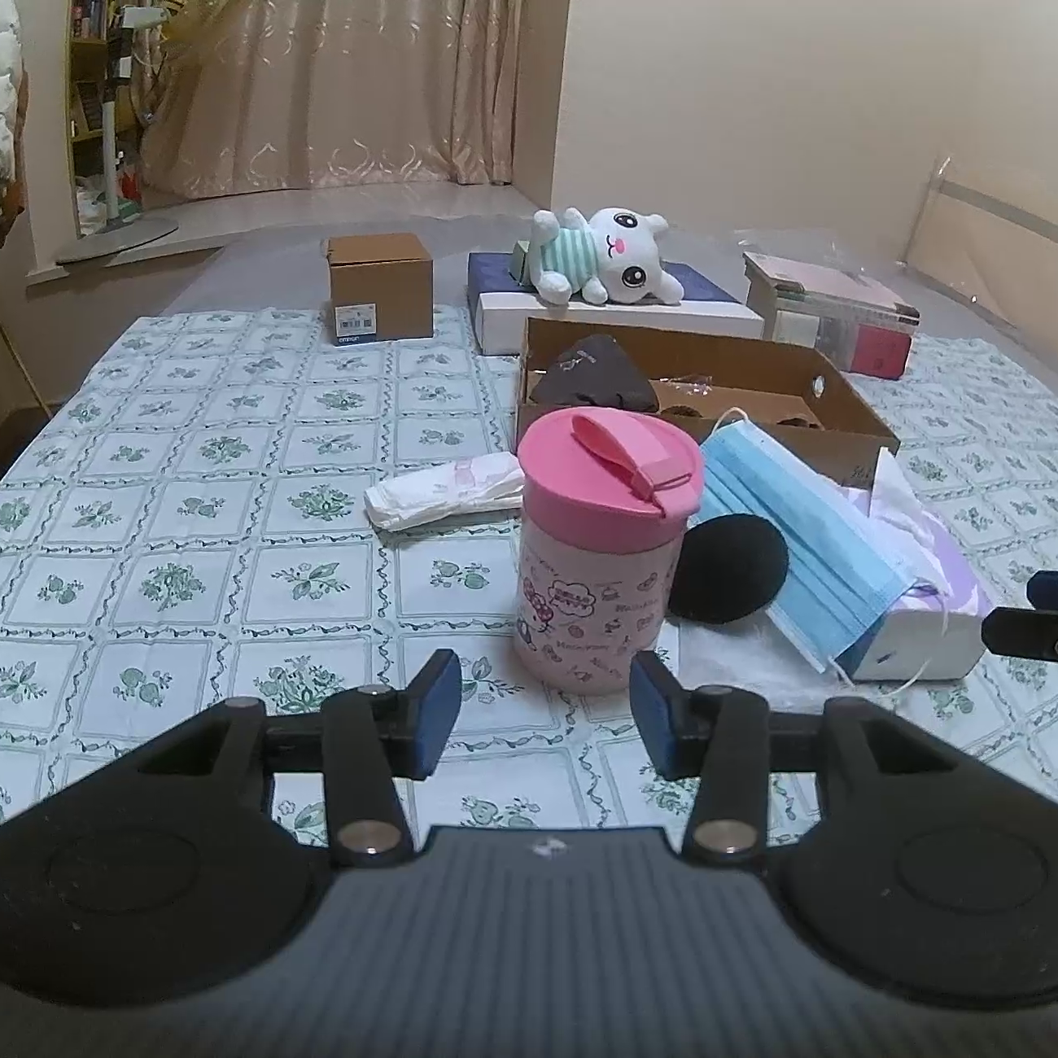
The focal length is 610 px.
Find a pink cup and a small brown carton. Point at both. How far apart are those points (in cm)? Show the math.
Pink cup: pixel (605, 561), depth ≈ 27.8 cm
Small brown carton: pixel (381, 285), depth ≈ 65.8 cm
Offset in the image plane ≈ 36.6 cm
Depth offset = 65.8 - 27.8 = 38.0 cm
Straight-line distance = √(offset in the image plane² + depth offset²) = √(36.6² + 38.0²) = 52.8 cm
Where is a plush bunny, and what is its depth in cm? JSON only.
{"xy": [605, 256], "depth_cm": 66.0}
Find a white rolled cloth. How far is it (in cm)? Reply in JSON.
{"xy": [447, 496], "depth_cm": 42.6}
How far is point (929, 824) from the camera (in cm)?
5.3
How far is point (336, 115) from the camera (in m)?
1.71
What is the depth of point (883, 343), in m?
0.75
